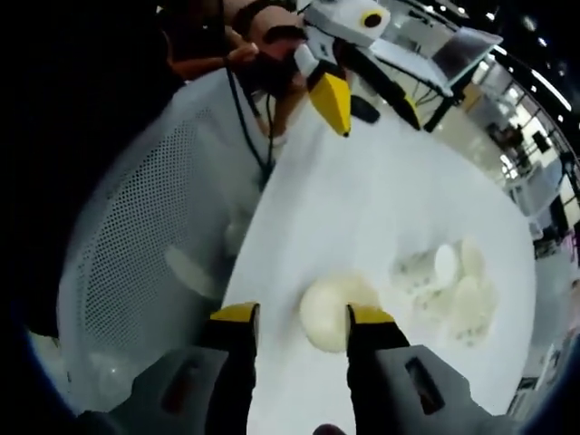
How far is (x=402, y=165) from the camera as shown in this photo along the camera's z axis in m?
0.340

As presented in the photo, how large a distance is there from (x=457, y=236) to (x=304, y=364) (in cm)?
36.4

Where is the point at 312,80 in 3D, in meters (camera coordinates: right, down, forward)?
(0.010, -0.112, 0.124)

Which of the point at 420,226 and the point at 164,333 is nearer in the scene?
the point at 164,333

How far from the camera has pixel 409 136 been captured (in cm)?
38.9

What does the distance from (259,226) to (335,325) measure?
0.160 meters

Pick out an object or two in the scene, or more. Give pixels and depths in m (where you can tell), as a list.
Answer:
- mesh chair [154,253]
- lone paper cup [331,311]: 0.140 m

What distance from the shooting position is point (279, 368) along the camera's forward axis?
180 millimetres

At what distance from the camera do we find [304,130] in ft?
1.095

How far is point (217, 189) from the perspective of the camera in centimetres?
21.5

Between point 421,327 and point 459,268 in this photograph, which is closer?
point 459,268

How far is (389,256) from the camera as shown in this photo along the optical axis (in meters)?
0.258

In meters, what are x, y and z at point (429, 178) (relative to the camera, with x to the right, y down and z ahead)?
(0.280, -0.092, 0.342)

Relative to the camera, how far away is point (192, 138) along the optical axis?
0.526 ft

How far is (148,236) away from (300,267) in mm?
179

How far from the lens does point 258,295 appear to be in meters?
0.214

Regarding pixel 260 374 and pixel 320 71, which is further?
pixel 260 374

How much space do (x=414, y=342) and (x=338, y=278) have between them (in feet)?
0.669
